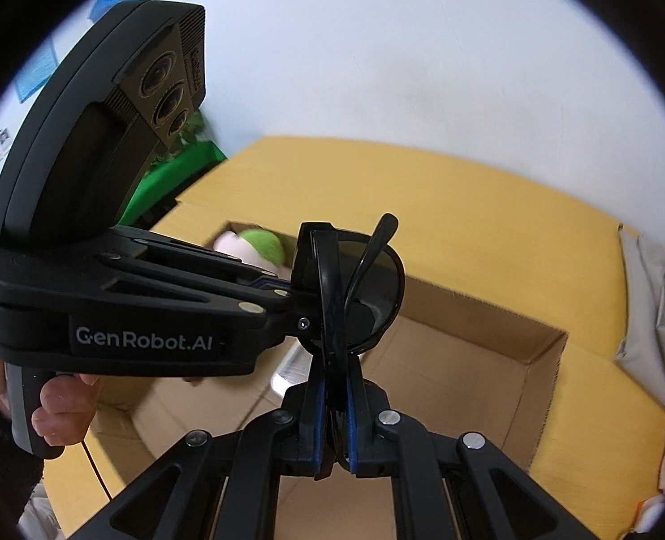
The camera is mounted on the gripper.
(1) Compared with the sunglasses, is the spot at column 530, row 240 closer to the camera? (yes/no)
If something is missing from the image, reply "NOT_FOUND".
Solution: No.
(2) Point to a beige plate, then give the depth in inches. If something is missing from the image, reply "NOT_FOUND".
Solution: NOT_FOUND
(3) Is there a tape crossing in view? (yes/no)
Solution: No.
